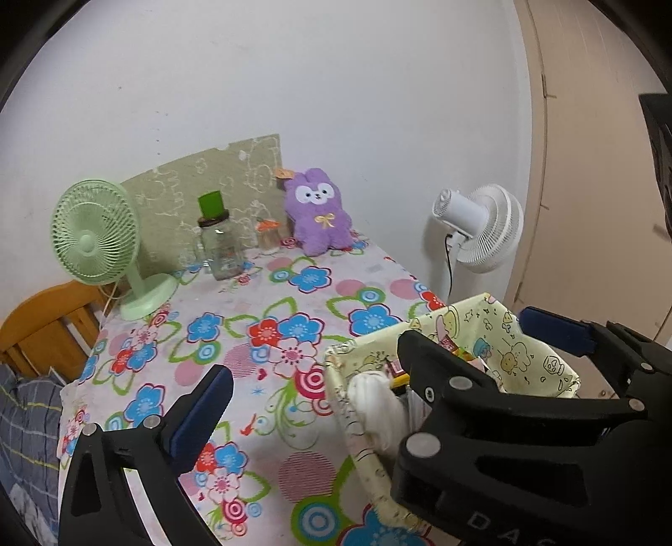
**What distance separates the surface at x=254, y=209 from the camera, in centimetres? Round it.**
61 centimetres, roughly.

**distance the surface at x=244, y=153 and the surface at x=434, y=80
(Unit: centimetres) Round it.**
Close to 61 centimetres.

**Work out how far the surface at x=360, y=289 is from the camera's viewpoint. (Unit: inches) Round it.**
18 inches.

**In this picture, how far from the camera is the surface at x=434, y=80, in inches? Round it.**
It's 22 inches away.

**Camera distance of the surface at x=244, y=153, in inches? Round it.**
21 inches or so.

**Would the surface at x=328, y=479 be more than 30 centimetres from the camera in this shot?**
No

